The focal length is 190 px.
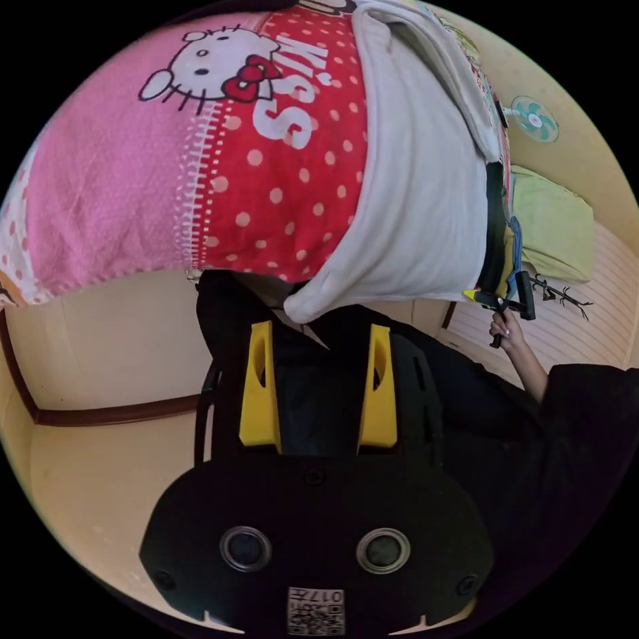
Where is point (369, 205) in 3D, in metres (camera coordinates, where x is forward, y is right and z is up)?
(0.137, 0.040, 0.094)

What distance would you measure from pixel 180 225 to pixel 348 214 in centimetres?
12.4

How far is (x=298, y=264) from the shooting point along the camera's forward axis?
0.171 metres

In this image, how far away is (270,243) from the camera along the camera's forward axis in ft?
0.448

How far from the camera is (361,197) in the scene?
0.137 metres

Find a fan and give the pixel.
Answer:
[533, 120]

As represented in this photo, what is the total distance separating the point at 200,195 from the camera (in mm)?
84

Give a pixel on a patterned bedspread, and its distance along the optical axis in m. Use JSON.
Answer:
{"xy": [219, 172], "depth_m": 0.080}

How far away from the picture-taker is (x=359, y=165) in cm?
12.1

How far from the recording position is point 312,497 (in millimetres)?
39

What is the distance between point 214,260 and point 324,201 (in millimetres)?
97

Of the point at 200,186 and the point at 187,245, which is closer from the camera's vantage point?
the point at 200,186

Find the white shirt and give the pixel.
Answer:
[414,200]

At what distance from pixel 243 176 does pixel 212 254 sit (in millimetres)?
64

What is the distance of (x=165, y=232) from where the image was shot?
0.302ft

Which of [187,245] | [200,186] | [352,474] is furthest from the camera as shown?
[187,245]

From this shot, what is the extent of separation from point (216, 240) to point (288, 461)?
0.135 m

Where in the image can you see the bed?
(117, 193)

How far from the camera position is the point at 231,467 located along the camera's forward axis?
1.76 inches

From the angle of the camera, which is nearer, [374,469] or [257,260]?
[374,469]

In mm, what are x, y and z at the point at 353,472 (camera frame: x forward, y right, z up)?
(44, 10, -45)
